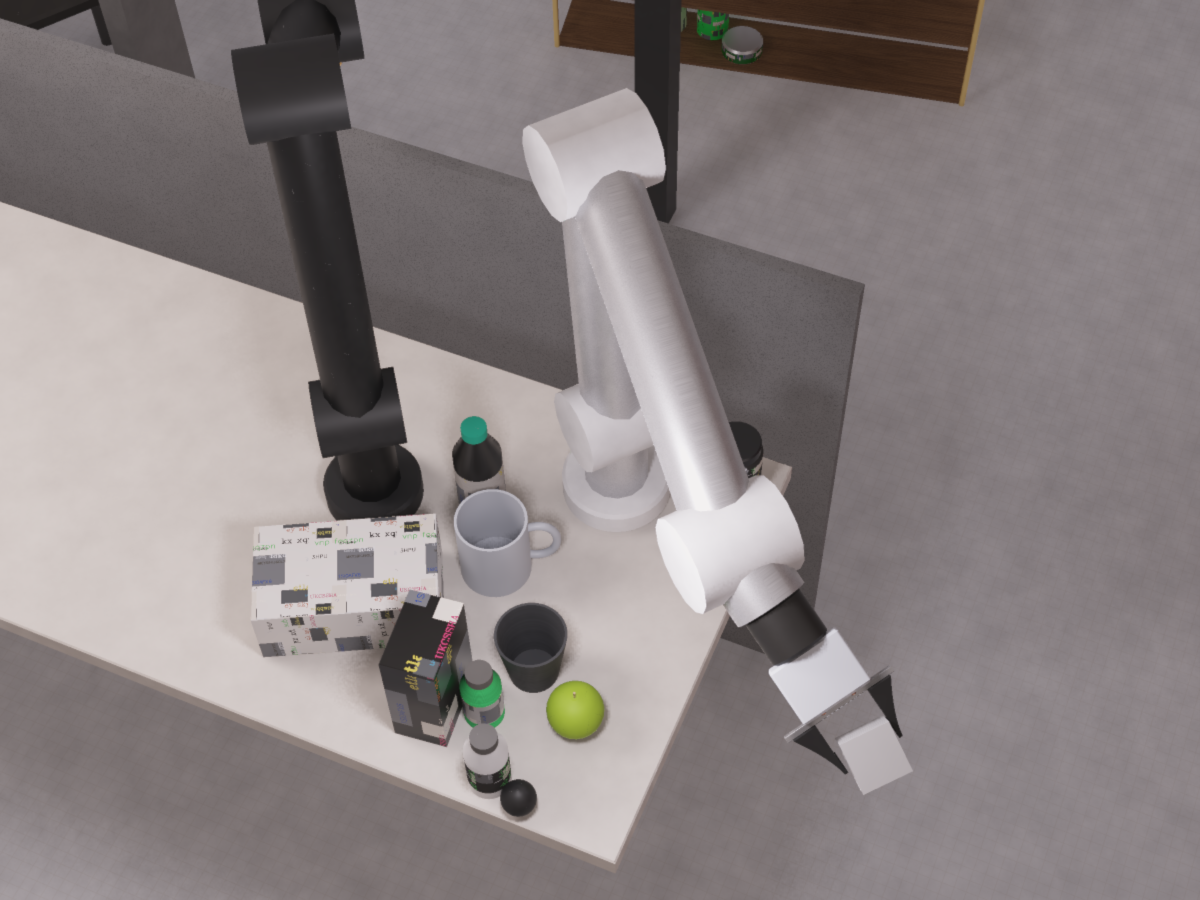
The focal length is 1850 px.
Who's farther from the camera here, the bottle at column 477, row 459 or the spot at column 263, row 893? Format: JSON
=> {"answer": "spot at column 263, row 893"}
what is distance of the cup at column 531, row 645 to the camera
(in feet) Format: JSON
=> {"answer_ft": 6.9}
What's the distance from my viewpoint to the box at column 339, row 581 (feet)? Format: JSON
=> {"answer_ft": 6.8}
